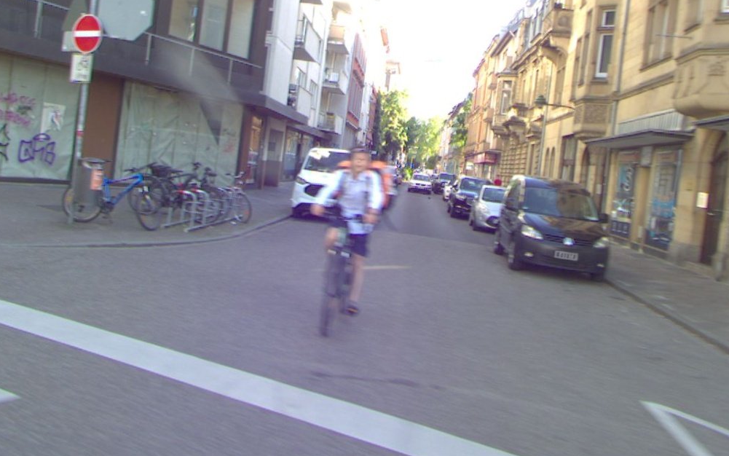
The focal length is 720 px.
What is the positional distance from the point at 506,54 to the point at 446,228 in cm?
3683

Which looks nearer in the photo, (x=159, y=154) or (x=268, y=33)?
(x=159, y=154)

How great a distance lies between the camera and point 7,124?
611 inches

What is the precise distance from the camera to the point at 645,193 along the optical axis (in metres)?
20.6

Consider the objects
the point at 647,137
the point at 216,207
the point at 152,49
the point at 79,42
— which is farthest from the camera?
the point at 152,49

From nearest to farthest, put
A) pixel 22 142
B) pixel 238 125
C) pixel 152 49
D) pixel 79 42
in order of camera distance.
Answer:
pixel 79 42 < pixel 22 142 < pixel 152 49 < pixel 238 125

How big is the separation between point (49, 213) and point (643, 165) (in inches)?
614

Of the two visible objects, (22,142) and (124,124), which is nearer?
(22,142)

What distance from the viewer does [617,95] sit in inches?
918

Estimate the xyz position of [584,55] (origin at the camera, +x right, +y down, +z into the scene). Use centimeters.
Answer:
(805, -612, 2601)

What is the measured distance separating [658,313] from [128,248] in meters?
7.87

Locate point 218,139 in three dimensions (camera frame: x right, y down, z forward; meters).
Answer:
(-4.60, -2.71, 22.41)

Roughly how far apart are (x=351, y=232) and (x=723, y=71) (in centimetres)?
1082

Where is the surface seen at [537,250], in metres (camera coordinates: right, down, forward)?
(3.06, 0.36, 12.88)

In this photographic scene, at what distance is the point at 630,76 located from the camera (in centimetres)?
2241

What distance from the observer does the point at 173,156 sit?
20.2 metres

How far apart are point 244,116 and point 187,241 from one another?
36.9ft

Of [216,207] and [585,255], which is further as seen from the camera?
[216,207]

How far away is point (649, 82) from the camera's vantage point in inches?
806

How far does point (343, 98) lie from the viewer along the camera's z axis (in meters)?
50.9

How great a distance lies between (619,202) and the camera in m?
23.1

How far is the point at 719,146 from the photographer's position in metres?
16.0

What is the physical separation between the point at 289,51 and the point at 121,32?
1914 cm
